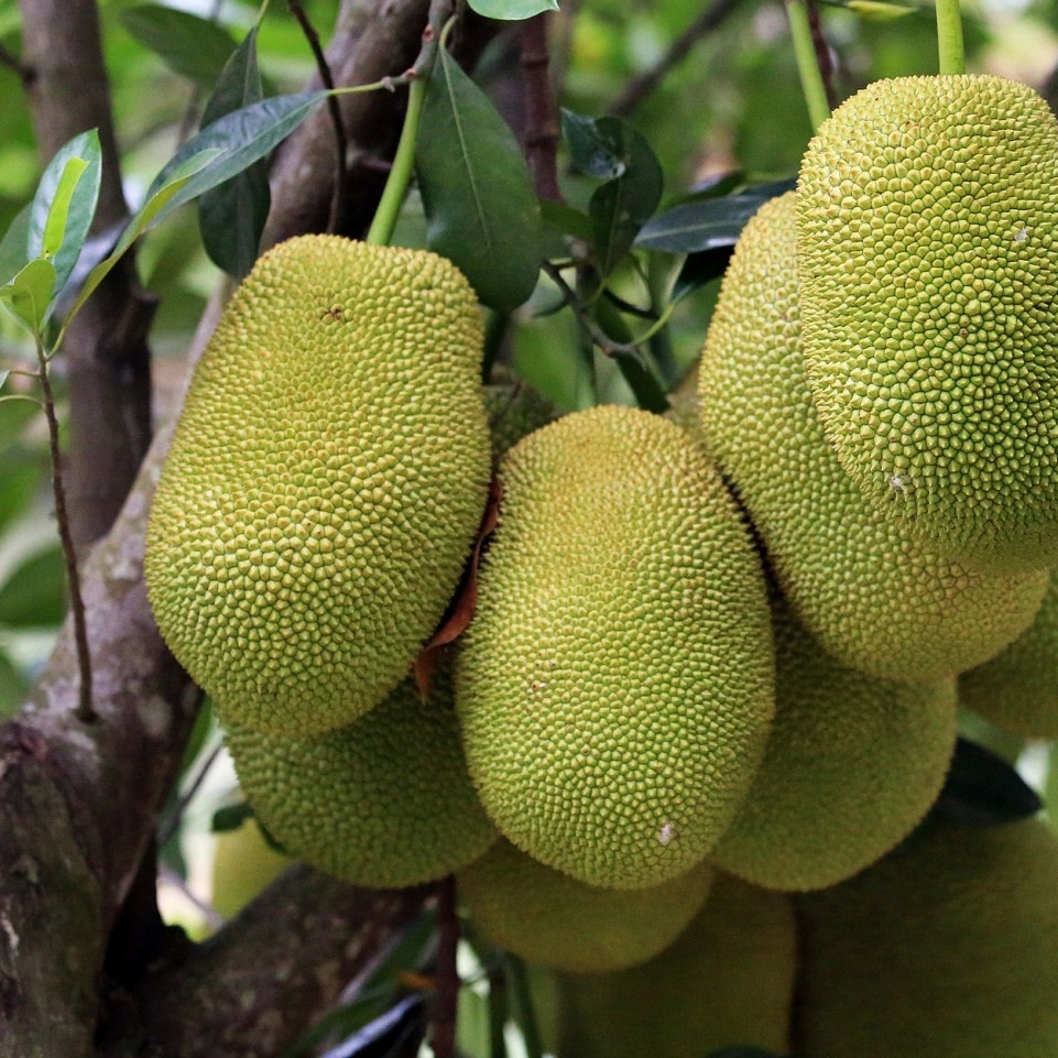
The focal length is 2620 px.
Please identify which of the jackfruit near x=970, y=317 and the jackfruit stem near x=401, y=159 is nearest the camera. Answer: The nearer one is the jackfruit.
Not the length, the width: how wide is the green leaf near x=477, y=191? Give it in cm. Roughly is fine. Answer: 7 cm wide.
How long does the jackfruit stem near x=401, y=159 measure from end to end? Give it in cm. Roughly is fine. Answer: 13 cm or so.
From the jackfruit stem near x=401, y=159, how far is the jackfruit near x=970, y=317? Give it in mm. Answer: I get 438 mm.
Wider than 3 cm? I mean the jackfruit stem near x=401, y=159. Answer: No
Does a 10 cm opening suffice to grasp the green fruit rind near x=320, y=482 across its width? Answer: No
